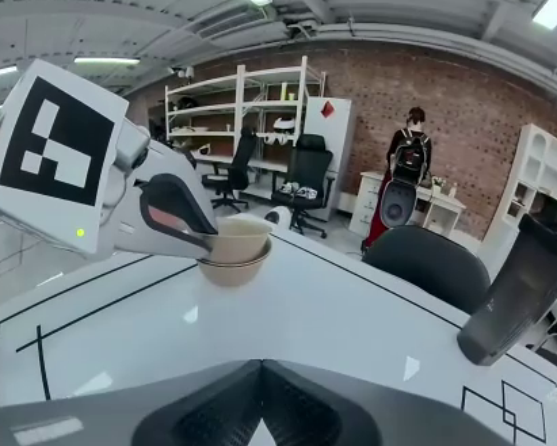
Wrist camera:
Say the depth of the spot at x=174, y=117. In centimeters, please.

Depth: 373.1 centimeters.

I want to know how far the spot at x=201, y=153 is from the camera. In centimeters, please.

361.6 centimeters, roughly.

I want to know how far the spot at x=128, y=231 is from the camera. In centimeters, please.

Close to 13.1 centimeters.

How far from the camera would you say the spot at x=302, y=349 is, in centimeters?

Looks like 19.6 centimeters.

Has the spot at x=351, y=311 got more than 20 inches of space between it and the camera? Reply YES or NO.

NO

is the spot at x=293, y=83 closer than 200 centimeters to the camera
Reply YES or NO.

NO

